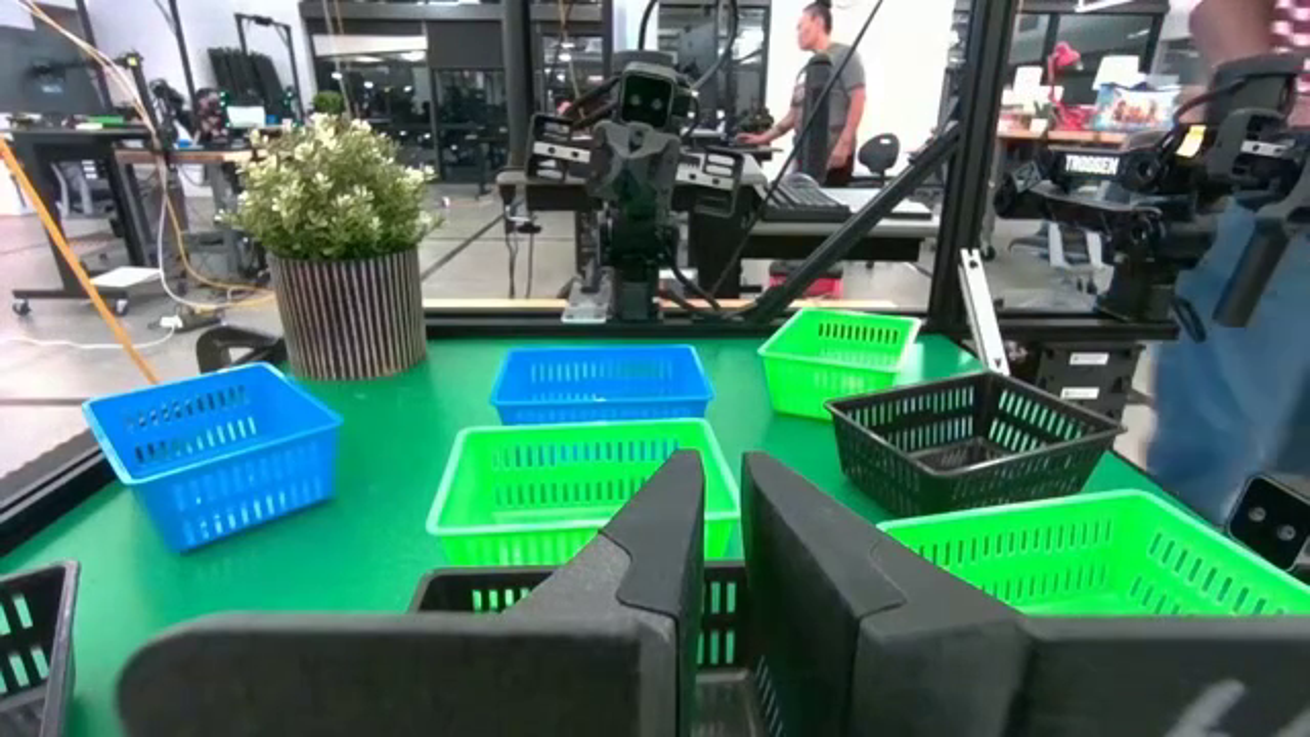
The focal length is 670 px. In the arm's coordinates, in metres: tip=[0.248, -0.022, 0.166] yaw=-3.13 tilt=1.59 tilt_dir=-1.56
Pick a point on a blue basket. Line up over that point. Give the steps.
Blue basket: pixel (639, 381)
Going straight down, the gripper lands: below the picture
Error right in the picture ≈ -0.028 m
Error up in the picture ≈ 0.422 m
Picture right, in the arm's axes = (cos(yaw), sin(yaw)) = (cos(-3.13), sin(-3.13)) = (-1.000, -0.012)
Picture up, in the arm's axes = (-sin(yaw), cos(yaw)) = (0.012, -1.000)
Move = error right · picture right + error up · picture up = -0.028 · (-1.000, -0.012) + 0.422 · (0.012, -1.000) = (0.033, -0.422) m
Target = tip + move = (0.248, -0.022) + (0.033, -0.422) = (0.281, -0.444) m
Length of the move = √(0.033² + (-0.422)²) = 0.423 m
Already lined up (within 0.02 m)? 0.423 ≥ 0.02, so no
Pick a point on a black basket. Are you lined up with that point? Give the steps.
Black basket: pixel (956, 443)
Going straight down, the gripper lands: below the picture
Error right in the picture ≈ 0.214 m
Error up in the picture ≈ 0.359 m
Picture right, in the arm's axes = (cos(yaw), sin(yaw)) = (cos(-3.13), sin(-3.13)) = (-1.000, -0.012)
Picture up, in the arm's axes = (-sin(yaw), cos(yaw)) = (0.012, -1.000)
Move = error right · picture right + error up · picture up = 0.214 · (-1.000, -0.012) + 0.359 · (0.012, -1.000) = (-0.210, -0.362) m
Target = tip + move = (0.248, -0.022) + (-0.210, -0.362) = (0.038, -0.384) m
Length of the move = √((-0.210)² + (-0.362)²) = 0.419 m
Lined up (within 0.02 m)? 0.419 ≥ 0.02, so no
